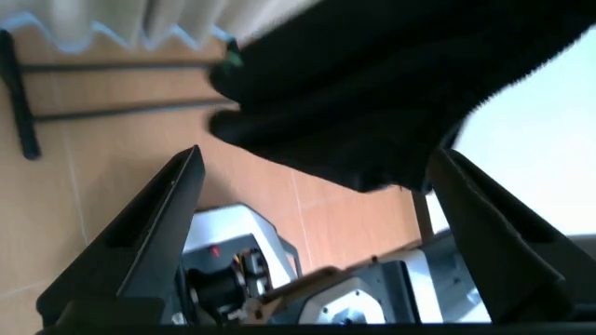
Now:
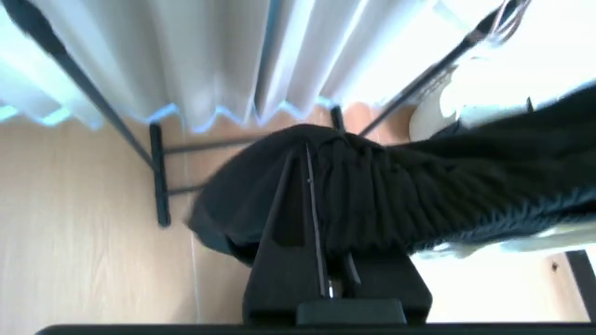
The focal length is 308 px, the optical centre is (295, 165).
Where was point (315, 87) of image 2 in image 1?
[209, 15]
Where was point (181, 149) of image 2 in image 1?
[46, 68]
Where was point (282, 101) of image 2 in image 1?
[174, 26]
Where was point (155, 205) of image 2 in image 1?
[17, 133]
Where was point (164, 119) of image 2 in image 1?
[18, 30]
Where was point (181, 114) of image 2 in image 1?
[44, 28]
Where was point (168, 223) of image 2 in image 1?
[38, 154]
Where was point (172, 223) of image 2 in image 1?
[44, 154]
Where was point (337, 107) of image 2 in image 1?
[234, 41]
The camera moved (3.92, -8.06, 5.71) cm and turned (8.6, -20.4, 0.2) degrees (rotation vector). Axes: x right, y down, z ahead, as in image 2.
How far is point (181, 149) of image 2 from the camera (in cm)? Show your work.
Match in image 1: (46, 68)
Lens distortion: small
Without the rotation = (46, 68) rotated by (-8.6, 20.4, -0.2) degrees = (196, 130)
Shift in y = 130 - 149 = -19 px
Pixels from centre = 130 - 165 = -35 px
Depth = (focal length * move down - pixels from centre * move ahead) / shift = (308 * (-8.06) - (-35) * 5.71) / (-19) = (-2482.48 - (-199.85)) / (-19) = -2282.63 / (-19) = 120.1 cm
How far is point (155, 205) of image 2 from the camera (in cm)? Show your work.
Match in image 1: (17, 133)
Lens distortion: small
Without the rotation = (17, 133) rotated by (-8.6, 20.4, -0.2) degrees = (173, 182)
Shift in y = 182 - 205 = -23 px
Pixels from centre = 182 - 165 = 17 px
Depth = (focal length * move down - pixels from centre * move ahead) / shift = (308 * (-8.06) - 17 * 5.71) / (-23) = (-2482.48 - 97.07) / (-23) = -2579.55 / (-23) = 112.2 cm
